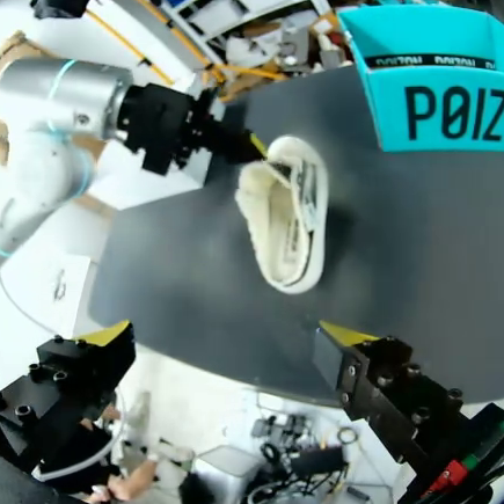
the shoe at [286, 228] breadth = 12 cm
